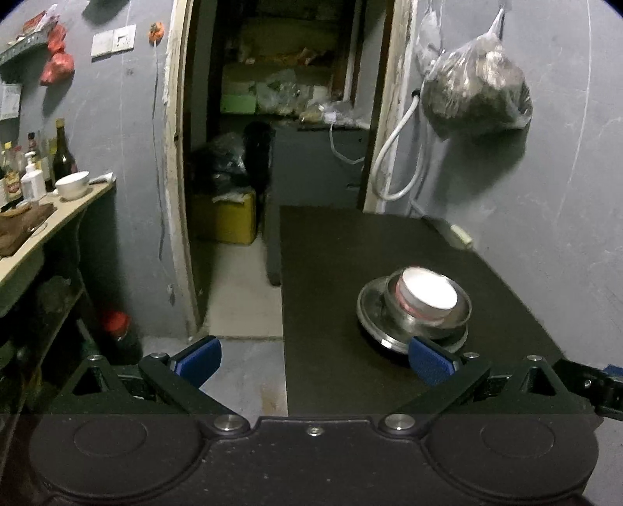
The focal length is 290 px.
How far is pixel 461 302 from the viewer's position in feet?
1.211

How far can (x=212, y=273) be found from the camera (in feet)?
5.493

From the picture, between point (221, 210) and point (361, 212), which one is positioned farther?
point (221, 210)

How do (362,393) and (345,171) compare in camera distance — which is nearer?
(362,393)

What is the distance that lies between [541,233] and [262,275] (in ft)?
4.885

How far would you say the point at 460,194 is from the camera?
0.717 metres

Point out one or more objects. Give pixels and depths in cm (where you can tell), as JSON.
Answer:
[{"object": "bag", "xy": [474, 91], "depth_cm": 44.0}, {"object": "white hose", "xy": [388, 142], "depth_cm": 78.4}, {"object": "white bowl", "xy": [428, 290], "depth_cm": 36.1}, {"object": "red-capped jar", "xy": [116, 331], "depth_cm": 95.4}, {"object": "black table", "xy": [331, 249], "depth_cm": 56.9}, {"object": "doorway", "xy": [280, 116]}]

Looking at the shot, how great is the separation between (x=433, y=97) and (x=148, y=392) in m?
0.707

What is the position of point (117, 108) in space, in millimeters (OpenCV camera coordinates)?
(-646, -521, 684)

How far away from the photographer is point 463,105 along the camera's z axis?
1.582 ft

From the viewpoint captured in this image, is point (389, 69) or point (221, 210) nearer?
point (389, 69)

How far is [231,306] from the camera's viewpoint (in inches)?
57.68

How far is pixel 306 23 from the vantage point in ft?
4.985

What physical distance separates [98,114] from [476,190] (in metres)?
1.189

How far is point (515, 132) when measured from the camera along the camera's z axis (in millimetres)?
480

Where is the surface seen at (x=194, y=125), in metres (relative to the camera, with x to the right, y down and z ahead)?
(-0.830, -0.972, 1.711)

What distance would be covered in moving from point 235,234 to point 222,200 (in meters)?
0.265

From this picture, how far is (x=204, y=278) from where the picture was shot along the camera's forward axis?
161.8 centimetres
